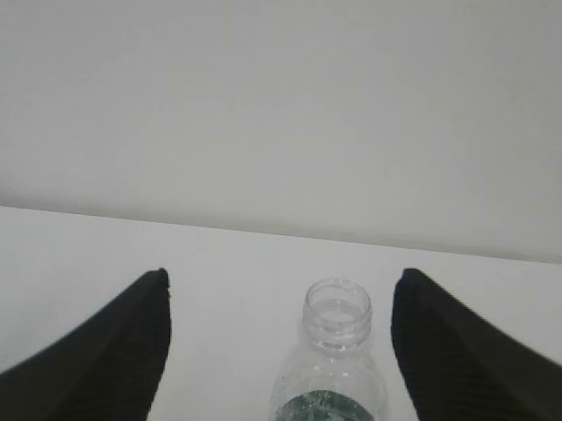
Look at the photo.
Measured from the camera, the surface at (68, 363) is 3.0 inches away.
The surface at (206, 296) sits 17.8 inches from the camera.
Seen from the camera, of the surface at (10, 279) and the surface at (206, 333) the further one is the surface at (10, 279).
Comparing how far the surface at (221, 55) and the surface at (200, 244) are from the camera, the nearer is the surface at (221, 55).
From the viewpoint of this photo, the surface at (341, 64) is 16.8 inches away.
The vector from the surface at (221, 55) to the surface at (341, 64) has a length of 4.9 inches.
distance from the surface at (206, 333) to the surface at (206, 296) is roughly 2.0 inches
